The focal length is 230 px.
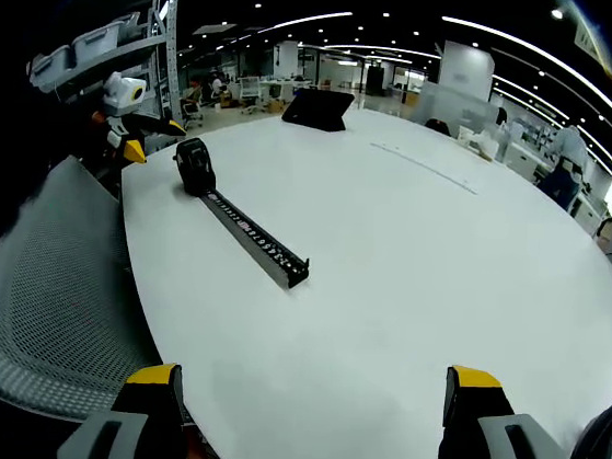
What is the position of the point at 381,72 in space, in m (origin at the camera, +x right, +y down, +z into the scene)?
(1.858, -4.083, 4.745)

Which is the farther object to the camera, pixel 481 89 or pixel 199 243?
pixel 481 89

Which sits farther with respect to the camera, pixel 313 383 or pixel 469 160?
pixel 469 160

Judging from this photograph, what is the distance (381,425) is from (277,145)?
0.553 metres

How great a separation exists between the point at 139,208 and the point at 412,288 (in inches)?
16.98

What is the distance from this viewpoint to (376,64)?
466.5cm

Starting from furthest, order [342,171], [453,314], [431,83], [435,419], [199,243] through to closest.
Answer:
[431,83] → [342,171] → [199,243] → [453,314] → [435,419]

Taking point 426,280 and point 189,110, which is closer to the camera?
point 426,280

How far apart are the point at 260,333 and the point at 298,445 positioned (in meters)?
0.097

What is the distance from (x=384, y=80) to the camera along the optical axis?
15.909ft

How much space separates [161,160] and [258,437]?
0.622 metres

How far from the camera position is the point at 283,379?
0.147 metres

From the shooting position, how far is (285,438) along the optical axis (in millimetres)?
110

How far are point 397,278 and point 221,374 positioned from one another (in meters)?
0.192

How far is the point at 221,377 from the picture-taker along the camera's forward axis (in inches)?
5.67

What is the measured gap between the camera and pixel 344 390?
0.458ft

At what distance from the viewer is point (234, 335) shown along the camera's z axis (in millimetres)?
174

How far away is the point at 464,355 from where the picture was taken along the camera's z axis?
15.4cm

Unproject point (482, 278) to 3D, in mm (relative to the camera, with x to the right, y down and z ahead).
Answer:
(223, 56, 227)

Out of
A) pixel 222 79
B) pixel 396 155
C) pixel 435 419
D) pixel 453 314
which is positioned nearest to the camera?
pixel 435 419

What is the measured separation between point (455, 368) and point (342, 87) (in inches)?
245.53

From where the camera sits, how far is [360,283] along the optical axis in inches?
8.75

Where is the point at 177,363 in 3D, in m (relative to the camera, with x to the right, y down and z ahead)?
(-0.109, 0.107, 0.148)
